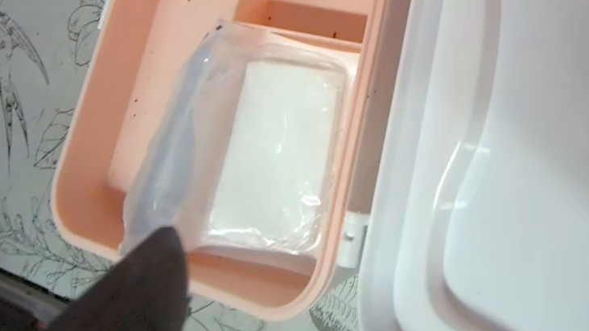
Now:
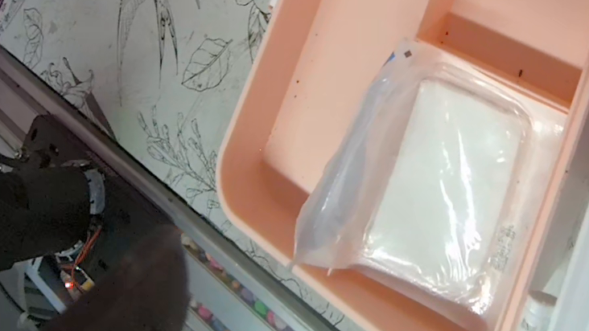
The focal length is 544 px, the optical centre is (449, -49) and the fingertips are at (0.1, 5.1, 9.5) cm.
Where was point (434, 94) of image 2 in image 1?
[260, 72]
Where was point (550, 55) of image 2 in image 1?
[359, 13]
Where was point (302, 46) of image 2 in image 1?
[137, 66]
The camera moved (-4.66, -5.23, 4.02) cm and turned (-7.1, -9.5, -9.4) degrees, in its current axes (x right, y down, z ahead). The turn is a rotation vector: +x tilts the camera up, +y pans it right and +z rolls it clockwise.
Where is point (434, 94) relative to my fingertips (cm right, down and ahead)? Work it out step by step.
In image 1: (260, 72)
Lens distortion: small
Without the rotation = (260, 72) rotated by (7.1, 9.5, 9.4) degrees = (348, -24)
Parallax in y = -24 - 94 = -118 px
Pixels from centre = -24 - (-49) = 25 px
Depth = (focal length · move down - pixels from centre · move ahead) / parallax = (544 · (-5.23) - 25 · 4.02) / (-118) = (-2845.12 - 100.5) / (-118) = -2945.62 / (-118) = 25.0 cm
Right of the camera ≈ -0.7 cm
Down from the camera ≈ 6.1 cm
Offset = (right, down, depth) - fingertips = (-0.7, 6.1, 25.0) - (0.1, 5.1, 9.5) = (-0.8, 1.0, 15.5) cm
Is that point where the fingertips would close? no
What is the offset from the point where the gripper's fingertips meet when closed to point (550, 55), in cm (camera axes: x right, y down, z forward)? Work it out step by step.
In image 1: (359, 13)
Lens distortion: small
Without the rotation = (359, 13) rotated by (7.1, 9.5, 9.4) degrees = (447, -63)
Parallax in y = -63 - 55 = -118 px
Pixels from centre = -63 - (-49) = -14 px
Depth = (focal length · move down - pixels from centre · move ahead) / parallax = (544 · (-5.23) - (-14) · 4.02) / (-118) = (-2845.12 - (-56.28)) / (-118) = -2788.84 / (-118) = 23.6 cm
Right of the camera ≈ 4.4 cm
Down from the camera ≈ 4.2 cm
Offset = (right, down, depth) - fingertips = (4.4, 4.2, 23.6) - (0.1, 5.1, 9.5) = (4.3, -0.9, 14.1) cm
Is that point where the fingertips would close? no
